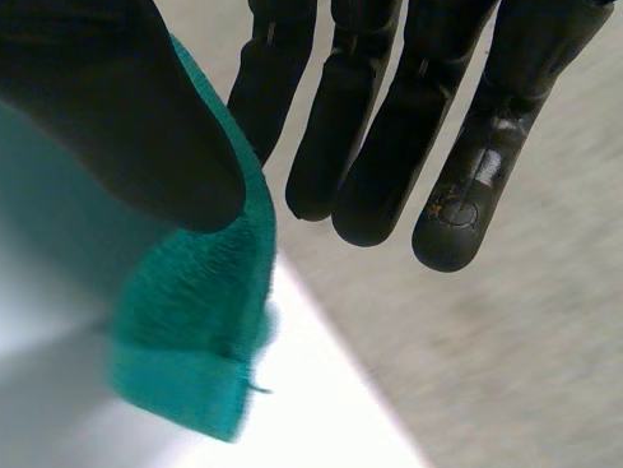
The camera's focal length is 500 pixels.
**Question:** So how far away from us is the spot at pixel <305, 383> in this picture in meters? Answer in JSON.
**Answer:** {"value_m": 0.521}

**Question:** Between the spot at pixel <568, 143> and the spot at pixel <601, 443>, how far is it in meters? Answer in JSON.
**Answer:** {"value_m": 0.335}

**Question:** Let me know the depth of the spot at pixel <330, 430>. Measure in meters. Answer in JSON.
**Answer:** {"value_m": 0.503}

